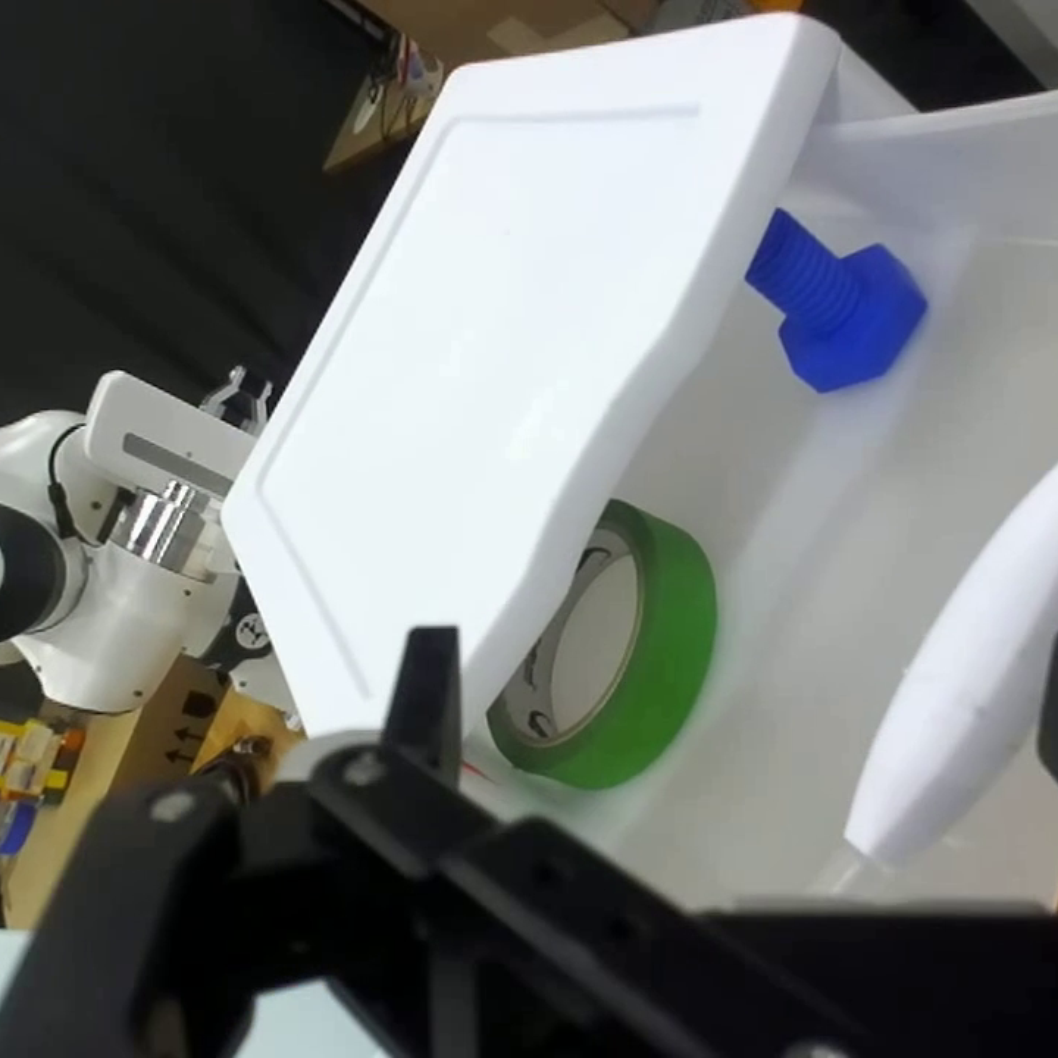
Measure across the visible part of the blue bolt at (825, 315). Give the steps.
True span ≈ 4.3 cm
Opposite edges: (798, 376), (855, 251)
Apparent span = sqrt((855 - 798)^2 + (376 - 251)^2) = 137 px
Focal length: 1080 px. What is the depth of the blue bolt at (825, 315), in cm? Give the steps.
Depth = focal length * true span / apparent span = 1080 * 4.3 / 137 = 33.9 cm
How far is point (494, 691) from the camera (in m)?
0.338
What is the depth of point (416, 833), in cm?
10.4
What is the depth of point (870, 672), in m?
0.316
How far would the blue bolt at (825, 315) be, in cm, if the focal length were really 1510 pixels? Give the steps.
Depth = focal length * true span / apparent span = 1510 * 4.3 / 137 = 47.4 cm
